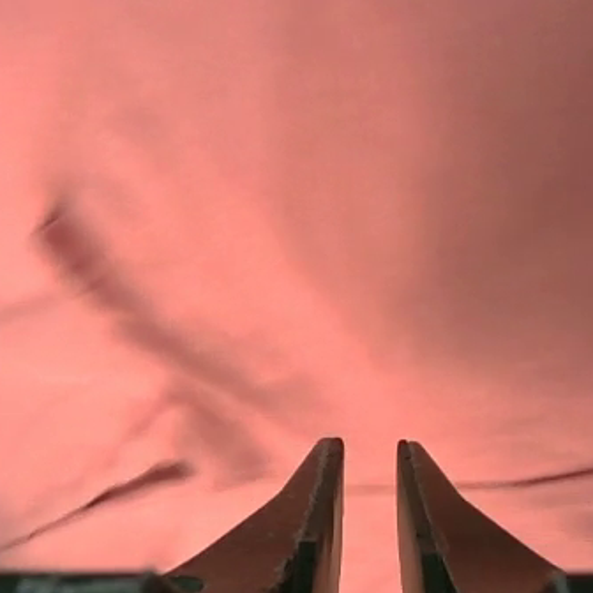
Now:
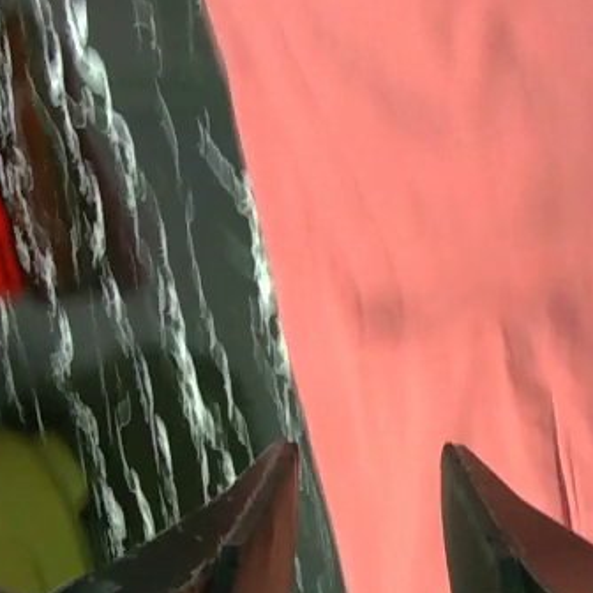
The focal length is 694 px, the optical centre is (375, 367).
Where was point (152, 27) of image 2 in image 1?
out of view
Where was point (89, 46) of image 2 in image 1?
out of view
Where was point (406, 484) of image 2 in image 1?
[32, 462]
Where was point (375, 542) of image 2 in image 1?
[60, 532]
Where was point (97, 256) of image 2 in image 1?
out of view
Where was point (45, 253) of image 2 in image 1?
out of view
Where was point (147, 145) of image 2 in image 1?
out of view
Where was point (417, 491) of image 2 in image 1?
[39, 464]
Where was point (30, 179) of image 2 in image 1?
out of view
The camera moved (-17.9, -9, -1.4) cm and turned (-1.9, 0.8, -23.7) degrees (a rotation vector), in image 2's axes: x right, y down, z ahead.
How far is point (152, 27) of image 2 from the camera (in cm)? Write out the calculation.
Match in image 1: out of view, so can't triangulate
Depth by eye ≈ 35.2 cm
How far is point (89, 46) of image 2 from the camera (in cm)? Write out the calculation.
Match in image 1: out of view, so can't triangulate
Depth by eye ≈ 39.2 cm
